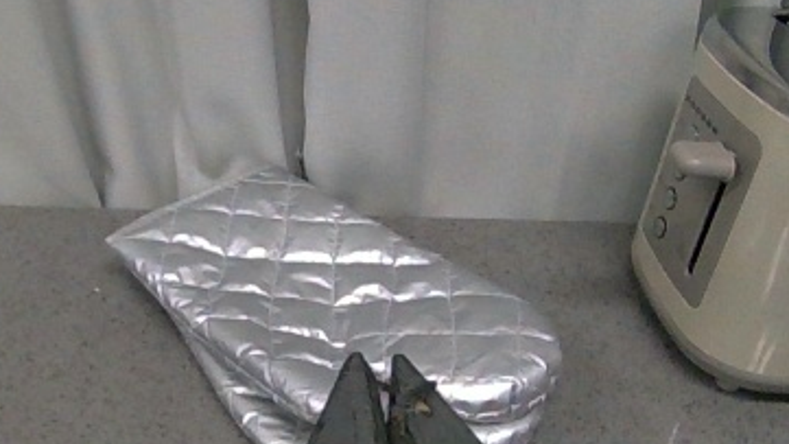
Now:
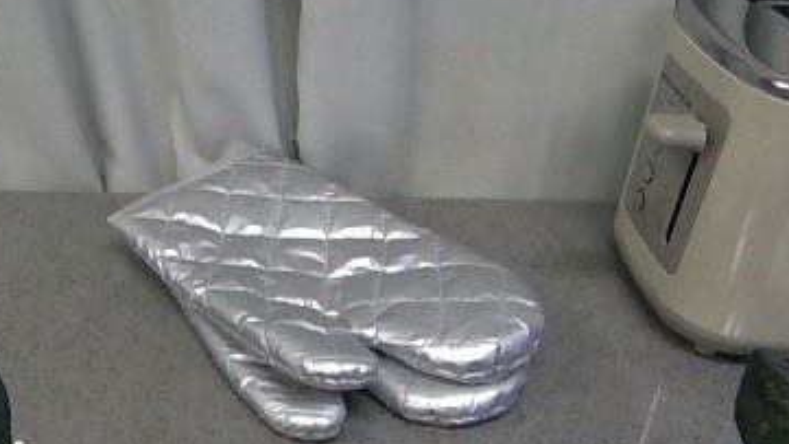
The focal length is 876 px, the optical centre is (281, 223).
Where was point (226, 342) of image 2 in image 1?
[228, 374]
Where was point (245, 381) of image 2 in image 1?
[248, 416]
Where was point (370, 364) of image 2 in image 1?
hidden
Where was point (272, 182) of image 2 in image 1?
[277, 202]
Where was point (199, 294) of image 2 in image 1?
[200, 323]
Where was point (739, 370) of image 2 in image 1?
[764, 408]
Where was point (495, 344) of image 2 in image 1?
[510, 382]
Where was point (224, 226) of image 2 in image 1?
[226, 249]
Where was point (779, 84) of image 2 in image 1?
out of view
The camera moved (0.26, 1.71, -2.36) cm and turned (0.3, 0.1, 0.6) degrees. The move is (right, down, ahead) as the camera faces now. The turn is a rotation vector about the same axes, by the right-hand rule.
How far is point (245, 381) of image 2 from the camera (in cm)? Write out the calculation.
Same point in image 1: (248, 416)
Lens distortion: small
With the camera's turn undone = (248, 416) rotated by (-0.3, -0.1, -0.6) degrees = (248, 421)
Shift in y = 421 - 381 = 40 px
Pixels from centre = 421 - 223 = 198 px
Depth = (focal length * move down - pixels from centre * move ahead) / shift = (876 * 1.71 - 198 * (-2.36)) / 40 = (1497.96 - (-467.28)) / 40 = 1965.24 / 40 = 49.1 cm
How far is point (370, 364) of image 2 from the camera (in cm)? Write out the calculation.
Same point in image 1: hidden, so can't triangulate
Depth by eye ~ 45.7 cm
